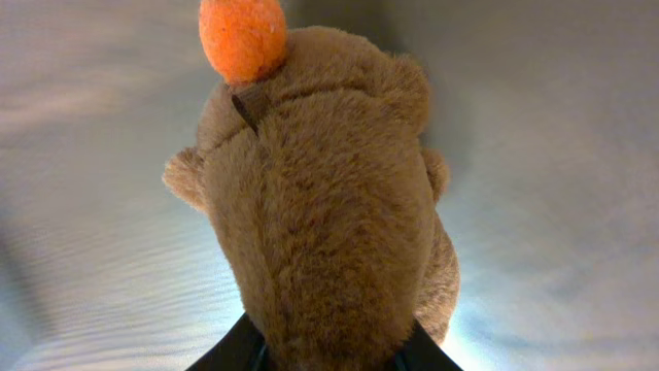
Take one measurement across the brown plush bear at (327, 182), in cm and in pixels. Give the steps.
True size ≈ 6.5 cm
Opposite edges: (263, 76), (412, 323)
Apparent size = sqrt((412 - 263)^2 + (323 - 76)^2) = 288 px
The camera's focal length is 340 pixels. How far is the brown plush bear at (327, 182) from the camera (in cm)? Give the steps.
Distance from the camera = focal length * true size / apparent size = 340 * 6.5 / 288 = 7.7 cm
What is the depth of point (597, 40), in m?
0.146
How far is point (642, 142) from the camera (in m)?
0.157
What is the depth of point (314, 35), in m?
0.090
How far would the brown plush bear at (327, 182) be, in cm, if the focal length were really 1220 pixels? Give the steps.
Distance from the camera = focal length * true size / apparent size = 1220 * 6.5 / 288 = 27.5 cm
